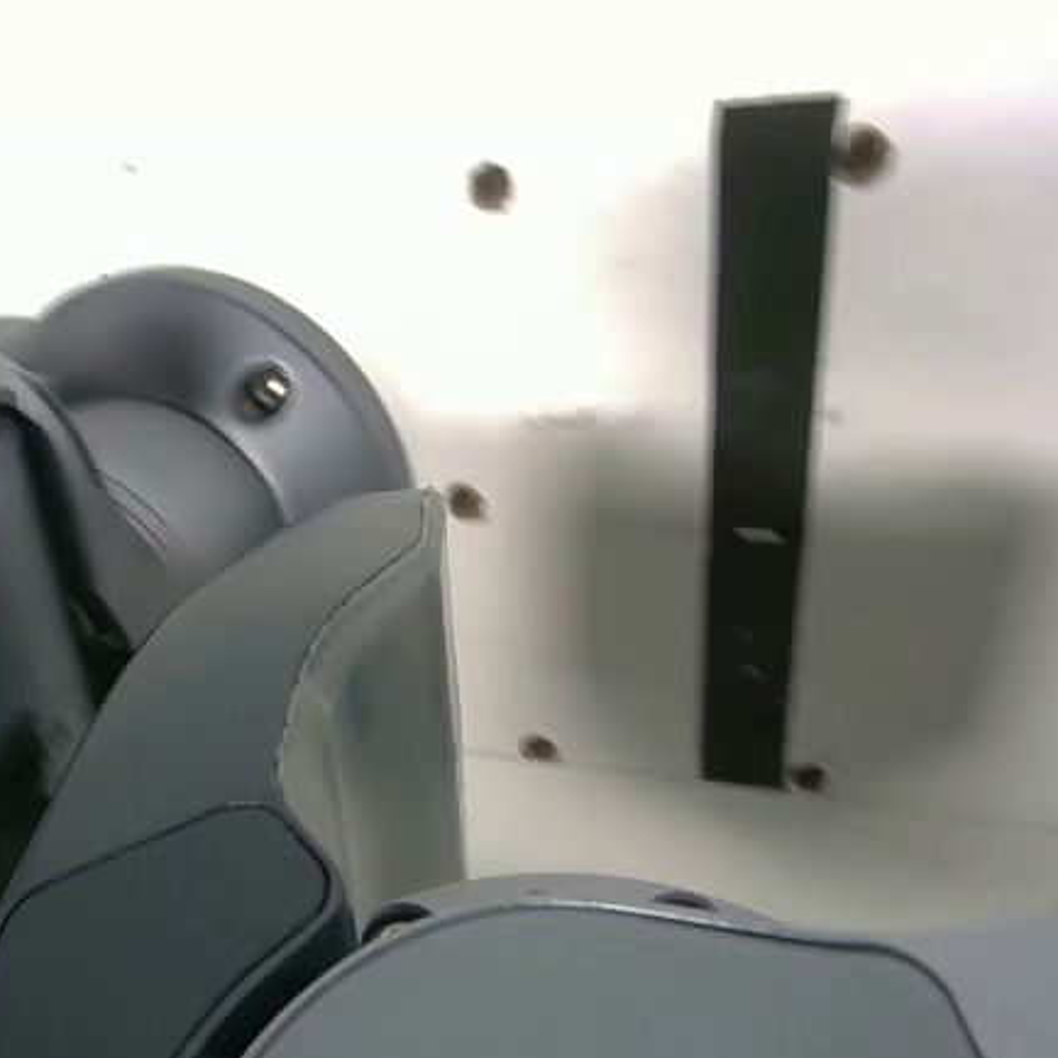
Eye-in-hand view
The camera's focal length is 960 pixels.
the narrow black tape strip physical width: 18 mm
